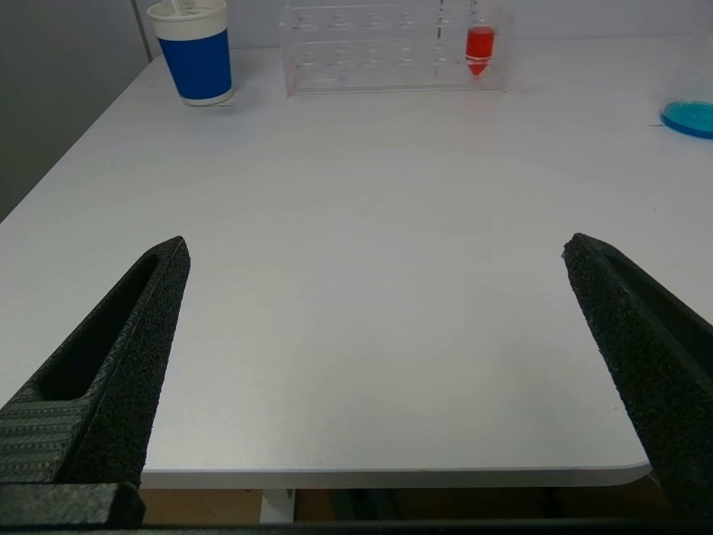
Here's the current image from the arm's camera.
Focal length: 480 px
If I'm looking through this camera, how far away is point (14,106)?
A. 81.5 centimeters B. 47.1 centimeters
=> A
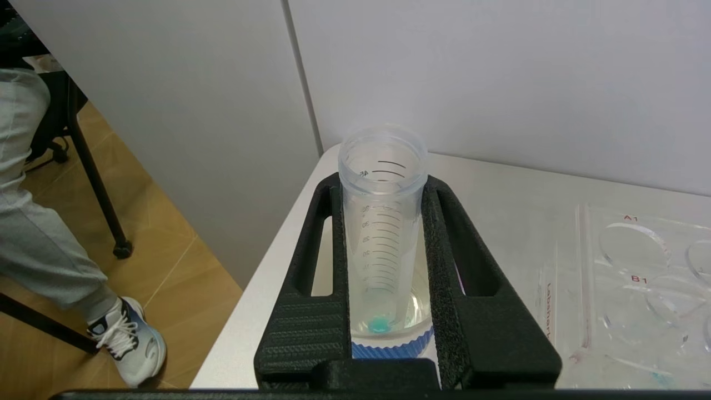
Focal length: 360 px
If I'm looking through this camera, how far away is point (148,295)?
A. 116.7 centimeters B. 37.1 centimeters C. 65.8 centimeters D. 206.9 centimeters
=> A
